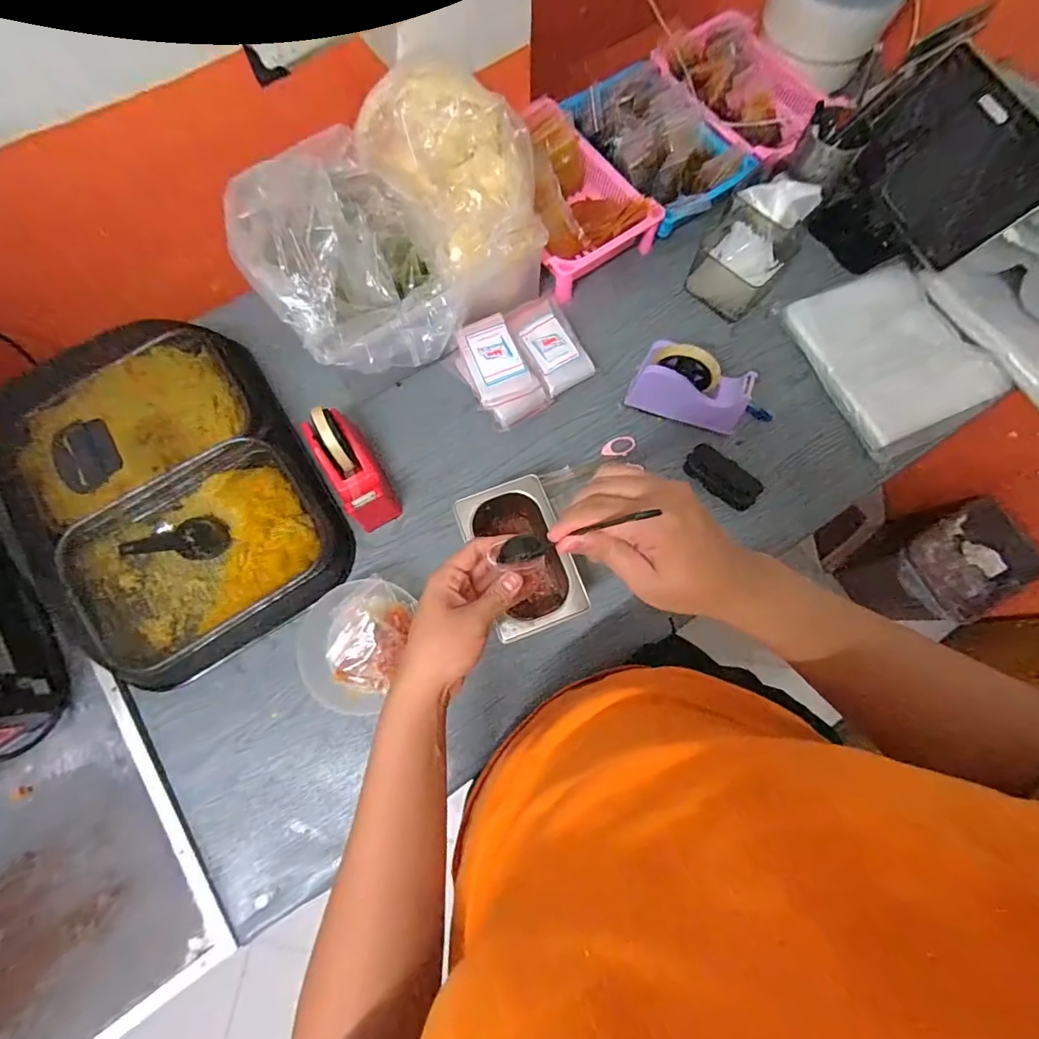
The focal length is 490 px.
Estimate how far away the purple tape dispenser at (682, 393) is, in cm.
66.9
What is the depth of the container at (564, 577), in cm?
60.5
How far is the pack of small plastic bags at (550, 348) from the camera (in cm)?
71.6
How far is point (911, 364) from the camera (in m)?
0.67
